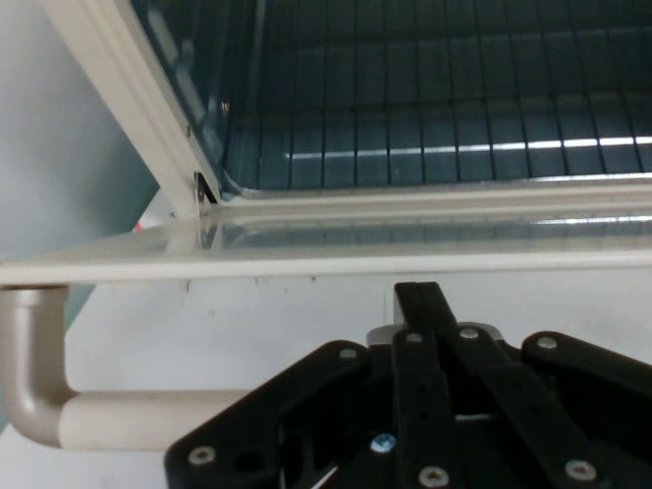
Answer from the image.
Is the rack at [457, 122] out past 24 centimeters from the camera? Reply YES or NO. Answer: YES
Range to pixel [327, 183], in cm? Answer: about 43.6 centimeters
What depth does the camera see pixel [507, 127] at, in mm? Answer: about 436 millimeters
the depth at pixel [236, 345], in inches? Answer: about 16.1 inches
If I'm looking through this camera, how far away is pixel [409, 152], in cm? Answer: about 43.8 centimeters
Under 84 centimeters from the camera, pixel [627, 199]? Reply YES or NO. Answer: YES
